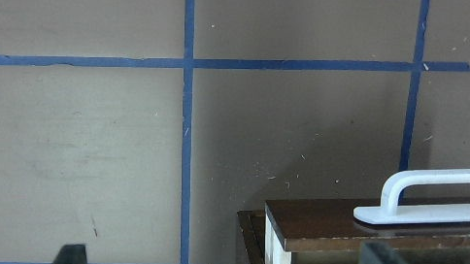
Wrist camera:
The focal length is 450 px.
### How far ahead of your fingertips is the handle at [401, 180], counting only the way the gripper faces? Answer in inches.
7 inches

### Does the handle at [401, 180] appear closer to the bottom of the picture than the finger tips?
no

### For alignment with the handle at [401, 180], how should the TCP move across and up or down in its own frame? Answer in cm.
right 14 centimetres, down 3 centimetres

